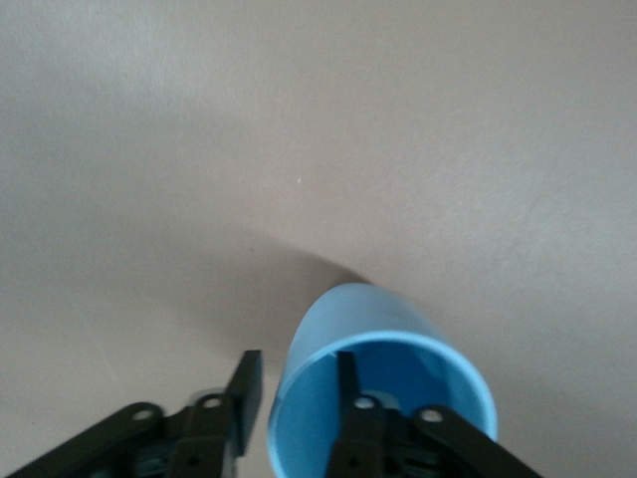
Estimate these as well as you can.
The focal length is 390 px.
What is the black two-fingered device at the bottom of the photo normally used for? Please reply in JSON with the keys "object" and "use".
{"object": "gripper", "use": "grasping and holding objects"}
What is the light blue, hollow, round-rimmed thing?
A cup
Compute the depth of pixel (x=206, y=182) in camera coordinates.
The distance between the lens and pixel (x=206, y=182) is 21 centimetres.
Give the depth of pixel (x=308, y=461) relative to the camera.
Pixel (x=308, y=461) has a depth from the camera of 14 centimetres.
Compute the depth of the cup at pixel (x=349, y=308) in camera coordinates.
Relative to the camera, the cup at pixel (x=349, y=308) sits at a depth of 16 centimetres.
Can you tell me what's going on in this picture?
A black two-fingered gripper is positioned at a light blue cup on a plain pale grey surface, with one finger inside the cup and the other outside it.
